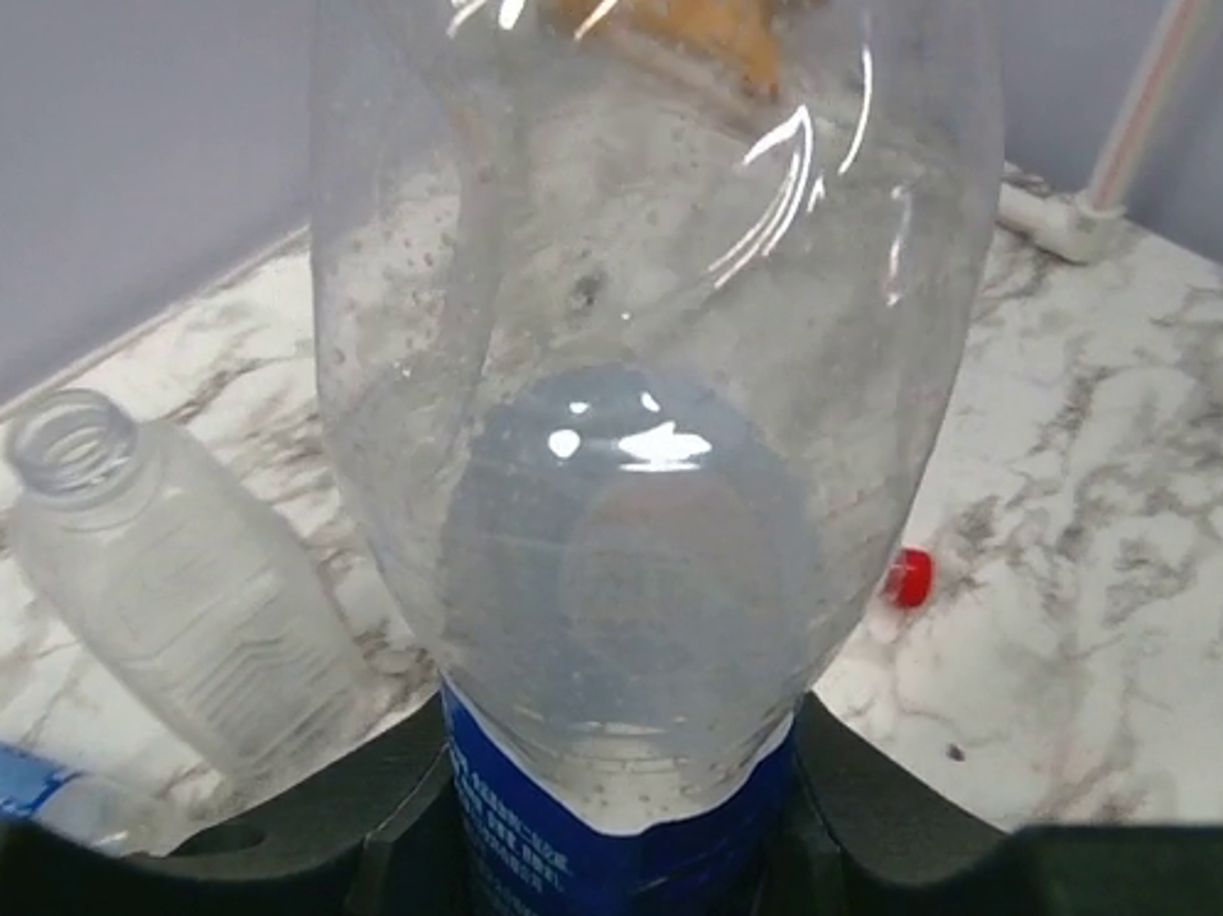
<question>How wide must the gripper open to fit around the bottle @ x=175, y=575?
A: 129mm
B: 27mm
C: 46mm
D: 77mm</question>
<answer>D</answer>
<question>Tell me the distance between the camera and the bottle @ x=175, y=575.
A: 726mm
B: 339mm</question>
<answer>B</answer>
